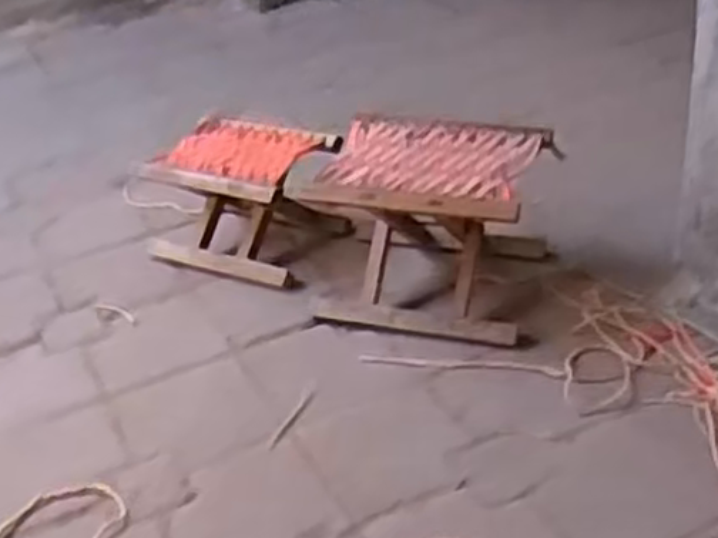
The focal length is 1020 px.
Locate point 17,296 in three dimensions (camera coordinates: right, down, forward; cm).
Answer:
(-58.3, 4.8, 172.4)

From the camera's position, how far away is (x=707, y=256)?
59.61 inches

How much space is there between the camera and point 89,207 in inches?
78.25

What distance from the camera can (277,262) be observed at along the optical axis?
1.727 m

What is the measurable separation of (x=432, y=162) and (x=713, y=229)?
0.417 metres

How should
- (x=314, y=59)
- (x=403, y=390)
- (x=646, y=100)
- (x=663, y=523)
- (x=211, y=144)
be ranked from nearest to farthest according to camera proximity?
(x=663, y=523), (x=403, y=390), (x=211, y=144), (x=646, y=100), (x=314, y=59)

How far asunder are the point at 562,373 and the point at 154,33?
71.17 inches

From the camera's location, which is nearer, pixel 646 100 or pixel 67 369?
pixel 67 369

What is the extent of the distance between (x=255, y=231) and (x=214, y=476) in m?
0.544

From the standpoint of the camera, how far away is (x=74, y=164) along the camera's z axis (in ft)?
7.052

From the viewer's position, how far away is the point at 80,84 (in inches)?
100.07

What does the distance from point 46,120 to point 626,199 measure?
1.317 metres

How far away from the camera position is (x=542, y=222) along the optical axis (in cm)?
187.7

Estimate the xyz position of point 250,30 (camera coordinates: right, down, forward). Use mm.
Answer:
(-307, -672, 2859)

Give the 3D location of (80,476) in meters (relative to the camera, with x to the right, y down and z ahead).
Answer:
(-0.368, 0.274, 1.334)

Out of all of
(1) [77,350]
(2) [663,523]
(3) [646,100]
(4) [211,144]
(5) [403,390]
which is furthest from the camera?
(3) [646,100]

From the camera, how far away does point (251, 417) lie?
1.407 meters

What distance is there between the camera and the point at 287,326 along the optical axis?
62.80 inches

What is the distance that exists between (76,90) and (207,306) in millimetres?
1091

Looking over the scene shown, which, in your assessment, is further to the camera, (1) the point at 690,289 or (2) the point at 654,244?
(2) the point at 654,244

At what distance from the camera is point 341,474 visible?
1299mm

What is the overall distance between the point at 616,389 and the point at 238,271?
25.59 inches

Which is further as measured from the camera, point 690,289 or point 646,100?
point 646,100
